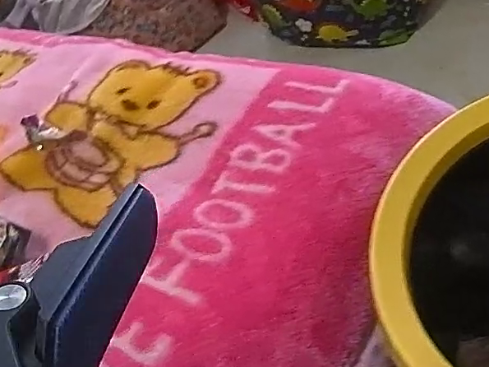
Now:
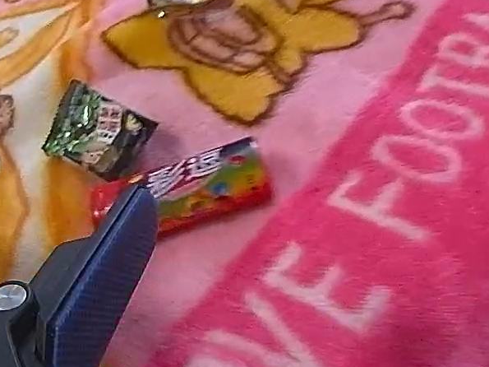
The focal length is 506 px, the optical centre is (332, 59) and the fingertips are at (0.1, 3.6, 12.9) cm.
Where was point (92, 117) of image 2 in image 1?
out of view
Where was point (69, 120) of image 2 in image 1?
out of view
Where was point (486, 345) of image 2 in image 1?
out of view
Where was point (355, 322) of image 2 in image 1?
[146, 359]
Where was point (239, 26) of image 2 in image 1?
[93, 153]
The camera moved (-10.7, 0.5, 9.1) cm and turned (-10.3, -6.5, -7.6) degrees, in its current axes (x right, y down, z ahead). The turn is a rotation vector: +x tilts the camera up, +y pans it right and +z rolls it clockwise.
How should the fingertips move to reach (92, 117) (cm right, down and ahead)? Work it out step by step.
Match in image 1: out of view, so can't triangulate
Depth by eye: about 27.7 cm
Right of the camera: about -14.4 cm
Down from the camera: about 3.4 cm
From the fingertips = (right, down, depth) - fingertips = (-14.4, 3.4, 27.7) - (0.1, 3.6, 12.9) = (-14.5, -0.2, 14.8) cm
Between the fingers? no
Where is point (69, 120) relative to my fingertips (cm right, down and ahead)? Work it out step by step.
Match in image 1: out of view, so can't triangulate
Depth by eye: about 28.0 cm
Right of the camera: about -16.2 cm
Down from the camera: about 3.7 cm
From the fingertips = (right, down, depth) - fingertips = (-16.2, 3.7, 28.0) - (0.1, 3.6, 12.9) = (-16.3, 0.1, 15.1) cm
Between the fingers? no
